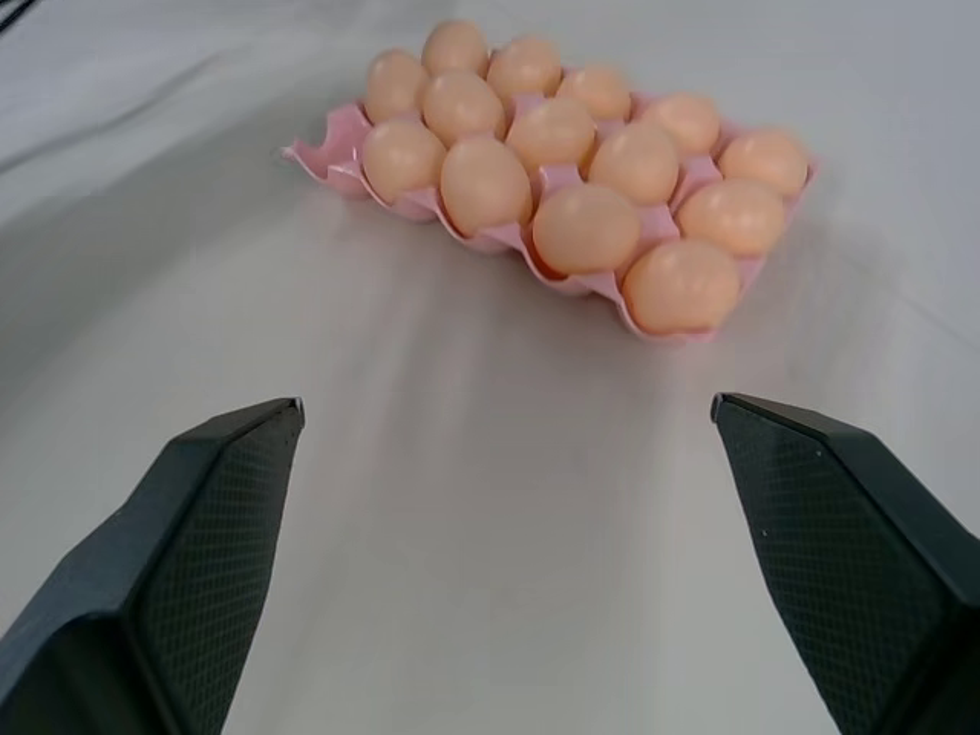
**Based on the image, is the corner egg at x=403, y=153 less than 2 centimeters across?**
No.

**For the pink egg carton at x=331, y=161 to end up horizontally centred in the image, which way sideways does it need to move?**
Right.

